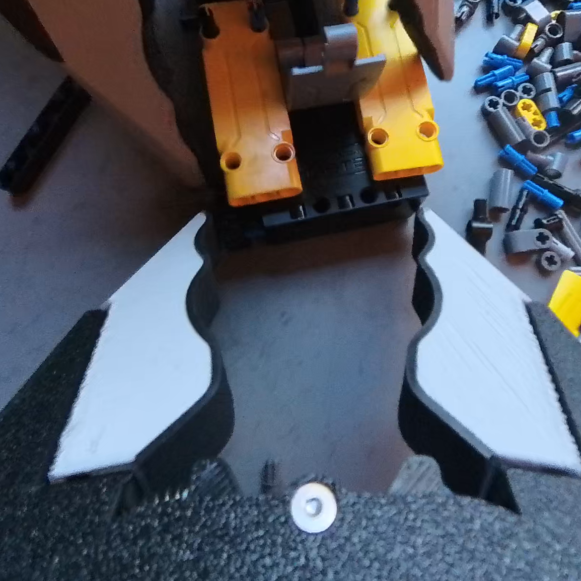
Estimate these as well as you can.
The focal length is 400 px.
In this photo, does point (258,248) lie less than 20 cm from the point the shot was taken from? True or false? true
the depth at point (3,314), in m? 0.15 m
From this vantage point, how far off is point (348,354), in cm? 15 cm
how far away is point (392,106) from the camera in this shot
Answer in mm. 122 mm
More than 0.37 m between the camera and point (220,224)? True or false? false
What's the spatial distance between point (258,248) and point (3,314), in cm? 9 cm
